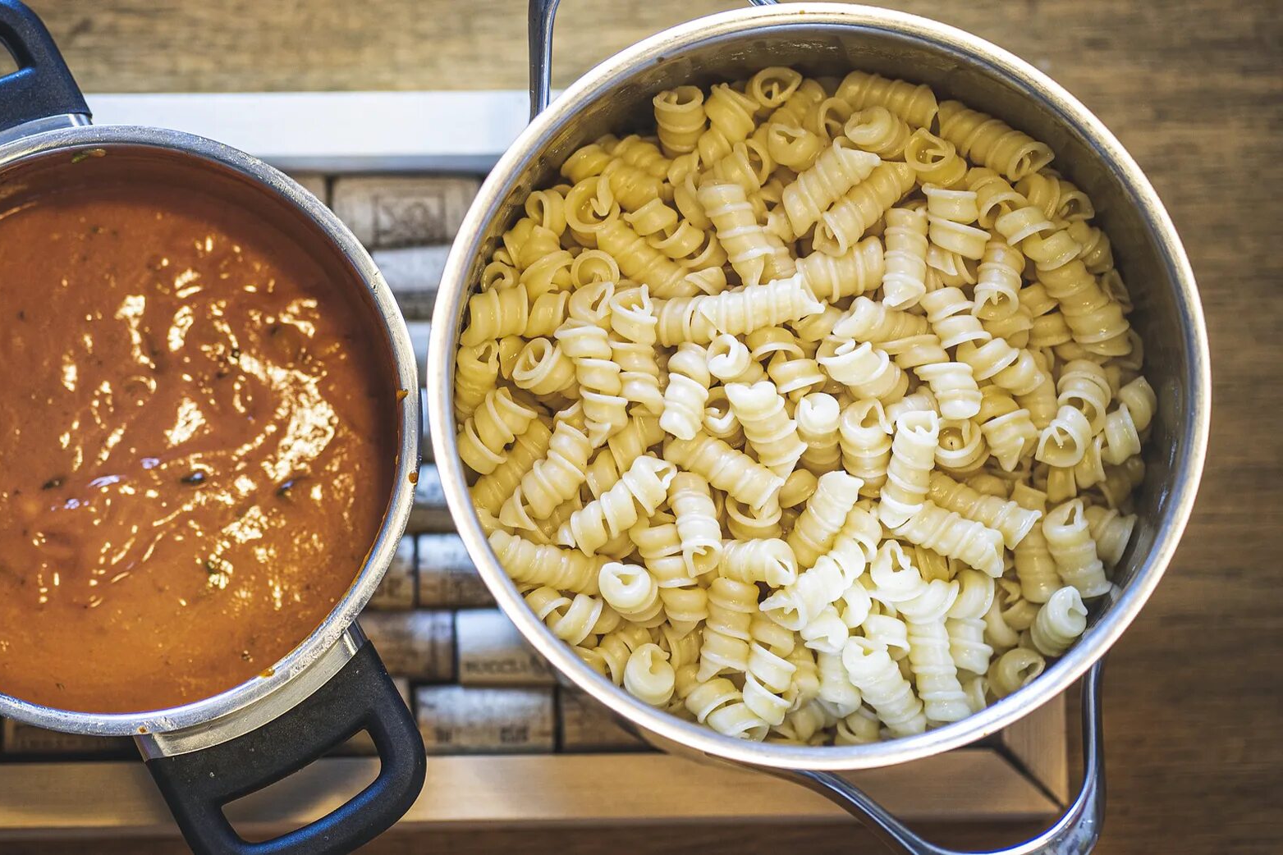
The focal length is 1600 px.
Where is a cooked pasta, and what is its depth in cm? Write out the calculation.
Location: (806, 408)
Endpoints: (465, 323), (1132, 488)
Apparent size = √((1132 − 465)² + (488 − 323)²) = 687 px
Actual size ≈ 19.8 cm
Depth = focal length × actual size / apparent size = 1600 × 19.8 / 687 = 46.1 cm
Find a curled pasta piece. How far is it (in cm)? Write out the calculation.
Location: (735, 310)
Endpoints: (657, 326), (815, 296)
Apparent size = √((815 − 657)² + (326 − 296)²) = 161 px
Actual size ≈ 4.6 cm
Depth = focal length × actual size / apparent size = 1600 × 4.6 / 161 = 45.7 cm
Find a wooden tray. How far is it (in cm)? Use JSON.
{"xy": [330, 781], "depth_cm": 51.5}
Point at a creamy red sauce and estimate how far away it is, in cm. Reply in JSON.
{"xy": [119, 446], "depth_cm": 46.3}
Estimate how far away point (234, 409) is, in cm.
46.6
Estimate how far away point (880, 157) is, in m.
0.47
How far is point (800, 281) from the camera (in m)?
0.46
